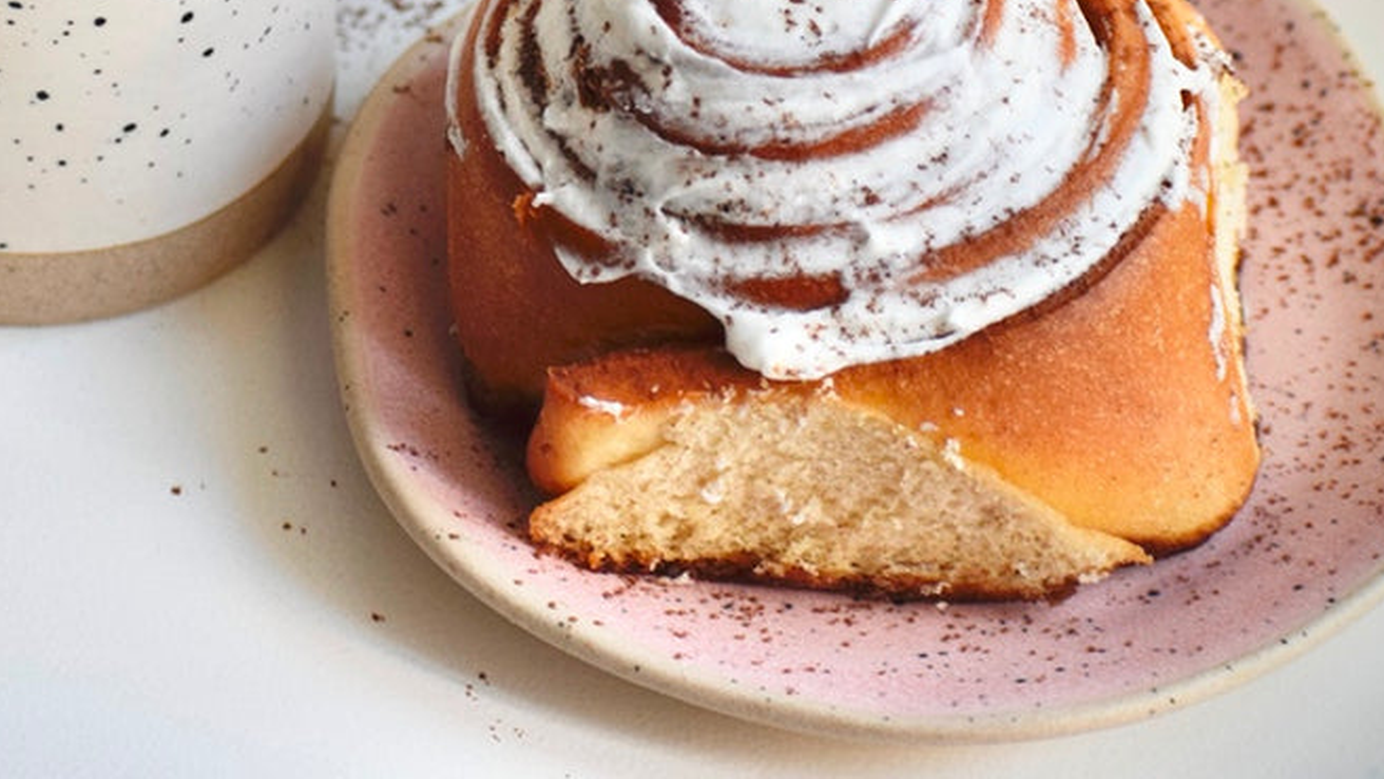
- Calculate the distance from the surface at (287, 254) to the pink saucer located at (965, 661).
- ~13.3 cm.
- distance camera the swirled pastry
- ~51.1 cm.
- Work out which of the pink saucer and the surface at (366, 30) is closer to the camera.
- The pink saucer.
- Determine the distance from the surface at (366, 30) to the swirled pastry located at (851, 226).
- ~14.0 cm.
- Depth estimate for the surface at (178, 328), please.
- ~58.6 cm.
